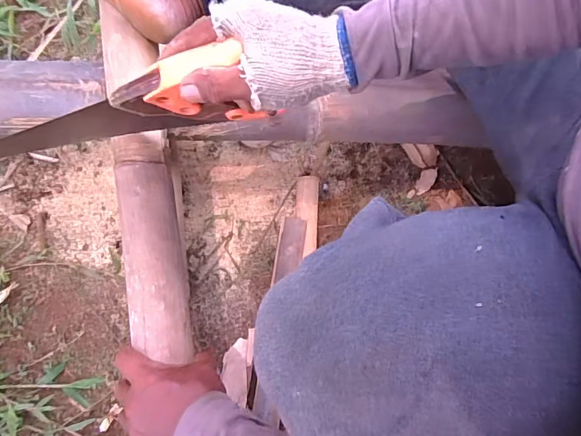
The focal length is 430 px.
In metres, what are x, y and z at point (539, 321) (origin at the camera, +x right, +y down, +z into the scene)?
(0.133, 0.055, 0.224)

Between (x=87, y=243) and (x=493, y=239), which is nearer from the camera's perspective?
(x=493, y=239)

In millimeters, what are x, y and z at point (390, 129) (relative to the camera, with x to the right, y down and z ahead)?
(131, -116, 555)

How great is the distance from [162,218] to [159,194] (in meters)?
0.028

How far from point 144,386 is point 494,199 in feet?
1.686

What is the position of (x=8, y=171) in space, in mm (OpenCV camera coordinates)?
(-432, -72, 677)

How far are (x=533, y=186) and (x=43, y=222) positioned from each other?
655 mm

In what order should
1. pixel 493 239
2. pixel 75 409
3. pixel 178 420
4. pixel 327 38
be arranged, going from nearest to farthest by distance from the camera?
pixel 493 239
pixel 327 38
pixel 178 420
pixel 75 409

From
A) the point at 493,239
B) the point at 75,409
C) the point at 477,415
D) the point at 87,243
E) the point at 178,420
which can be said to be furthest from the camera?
the point at 87,243

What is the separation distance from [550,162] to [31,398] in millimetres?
685

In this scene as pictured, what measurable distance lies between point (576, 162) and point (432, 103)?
24.5cm

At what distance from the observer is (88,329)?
615 mm

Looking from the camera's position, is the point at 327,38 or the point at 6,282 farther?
the point at 6,282

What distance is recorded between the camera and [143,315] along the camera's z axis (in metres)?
0.467

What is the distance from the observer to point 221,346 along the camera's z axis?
596mm

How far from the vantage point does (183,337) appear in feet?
1.548

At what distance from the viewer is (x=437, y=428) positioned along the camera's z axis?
0.193m

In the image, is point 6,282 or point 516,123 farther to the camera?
point 6,282

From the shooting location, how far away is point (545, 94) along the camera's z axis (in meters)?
0.407

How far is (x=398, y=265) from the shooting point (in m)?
0.211

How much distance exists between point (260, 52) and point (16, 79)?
0.375 m

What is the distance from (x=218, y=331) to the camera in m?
0.602

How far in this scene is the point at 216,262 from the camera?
62.3 cm
